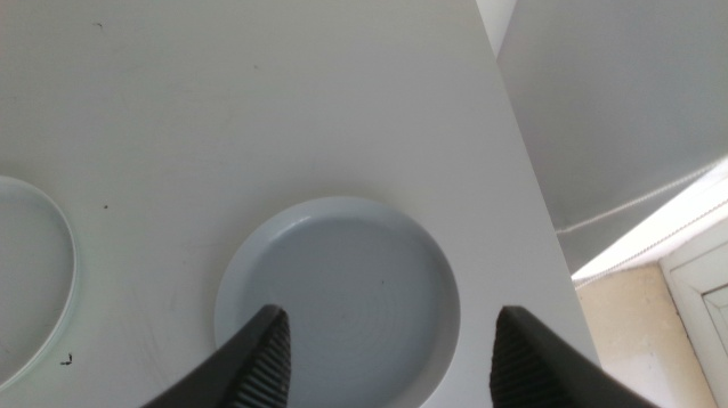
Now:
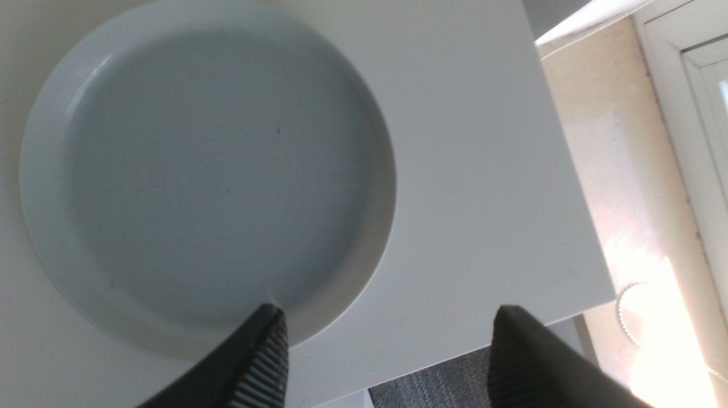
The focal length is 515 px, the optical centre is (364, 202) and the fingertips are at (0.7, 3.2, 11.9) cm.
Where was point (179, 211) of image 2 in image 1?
[309, 326]
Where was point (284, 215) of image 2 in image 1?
[378, 339]
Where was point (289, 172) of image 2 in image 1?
[385, 310]
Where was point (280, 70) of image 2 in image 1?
[389, 245]
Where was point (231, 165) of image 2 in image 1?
[347, 301]
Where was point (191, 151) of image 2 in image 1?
[322, 288]
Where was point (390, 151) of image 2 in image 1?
[457, 300]
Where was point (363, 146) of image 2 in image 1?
[439, 298]
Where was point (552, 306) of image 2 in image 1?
out of view
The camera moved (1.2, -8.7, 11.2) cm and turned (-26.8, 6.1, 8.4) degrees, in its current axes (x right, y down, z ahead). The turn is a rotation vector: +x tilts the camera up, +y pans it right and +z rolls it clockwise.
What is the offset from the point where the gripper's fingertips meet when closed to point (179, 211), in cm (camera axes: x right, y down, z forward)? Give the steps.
In image 1: (309, 326)
Lens distortion: small
Without the rotation = (309, 326) rotated by (26.8, -6.1, -8.4) degrees = (253, 92)
Disparity in y = 92 - 211 = -119 px
Pixels from centre = 92 - 202 = -110 px
Depth = (focal length × move down - pixels from centre × move ahead) / disparity = (515 × (-8.7) - (-110) × 11.2) / (-119) = (-4480.5 - (-1232)) / (-119) = -3248.5 / (-119) = 27.3 cm
Right of the camera = (x - centre x) × depth / focal length = (179 - 364) × 27.3 / 515 = -9.8 cm
Down from the camera = (y - centre y) × depth / focal length = (211 - 202) × 27.3 / 515 = 0.5 cm
Offset = (right, down, depth) - fingertips = (-9.8, 0.5, 27.3) - (0.7, 3.2, 11.9) = (-10.5, -2.7, 15.4) cm
Would the fingertips close on that exact spot? no
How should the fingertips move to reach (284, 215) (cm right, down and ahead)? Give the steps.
In image 1: (378, 339)
Lens distortion: small
Without the rotation = (378, 339) rotated by (26.8, -6.1, -8.4) degrees = (324, 95)
Disparity in y = 95 - 215 = -120 px
Pixels from centre = 95 - 202 = -107 px
Depth = (focal length × move down - pixels from centre × move ahead) / disparity = (515 × (-8.7) - (-107) × 11.2) / (-120) = (-4480.5 - (-1198.4)) / (-120) = -3282.1 / (-120) = 27.4 cm
Right of the camera = (x - centre x) × depth / focal length = (284 - 364) × 27.4 / 515 = -4.3 cm
Down from the camera = (y - centre y) × depth / focal length = (215 - 202) × 27.4 / 515 = 0.7 cm
Offset = (right, down, depth) - fingertips = (-4.3, 0.7, 27.4) - (0.7, 3.2, 11.9) = (-5.0, -2.5, 15.5) cm
Would the fingertips close on that exact spot? no
